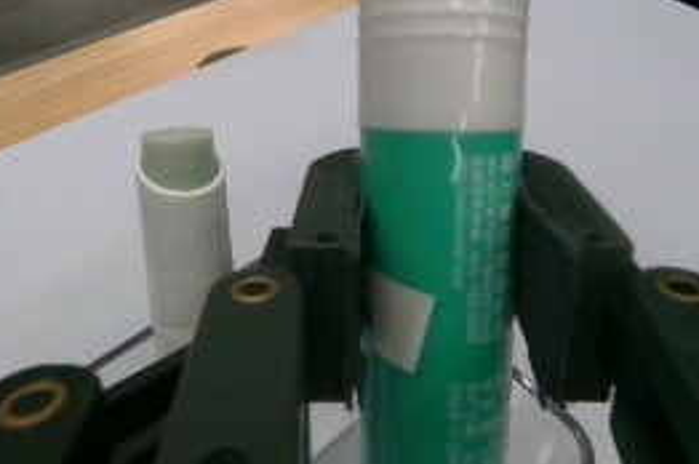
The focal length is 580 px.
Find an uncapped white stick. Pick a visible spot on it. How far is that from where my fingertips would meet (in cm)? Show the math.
Where the fingertips would meet: pixel (421, 204), depth ≈ 11.4 cm
Uncapped white stick: pixel (182, 225), depth ≈ 8.1 cm
Ahead = object depth - fingertip depth = 8.1 - 11.4 = -3.3 cm
Right of the fingertips ≈ -3.6 cm
Down from the fingertips ≈ 0.1 cm
Distance = √(ahead² + right² + down²) = √((-3.3)² + (-3.6)² + 0.1²) = 4.9 cm
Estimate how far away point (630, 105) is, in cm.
30.3
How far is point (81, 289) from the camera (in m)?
0.217
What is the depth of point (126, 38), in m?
0.379
